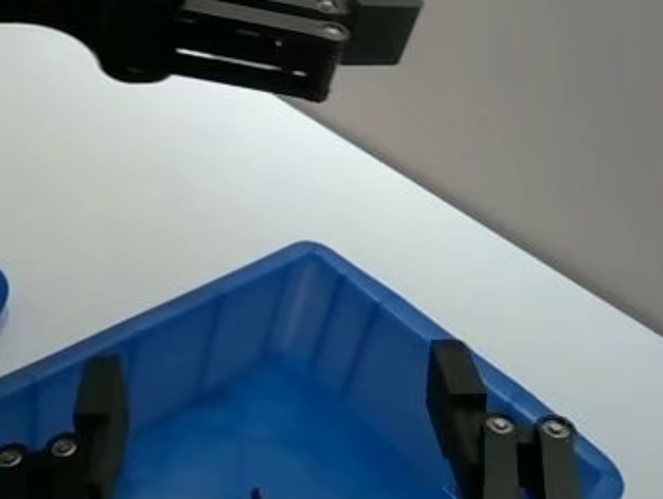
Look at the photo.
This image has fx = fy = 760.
- distance camera the box @ <219, 344>
Round it. Spell it out.
- Thirty-five centimetres.
- For this photo, is point <102, 473> or point <198, 110> closer to the camera?
- Point <102, 473>.
- Point <297, 396> further away than point <353, 125>? Answer yes or no.
- No.
- Give an estimate of the distance between point <198, 110> and the box @ <219, 344>. Round it. Spell it out.
- Thirty centimetres.
- What's the distance from my viewpoint to point <140, 267>? Round it. Spell it out.
- Forty-five centimetres.
- If you measured from the camera, would point <274, 296> or point <384, 265> be closer?
- Point <274, 296>.
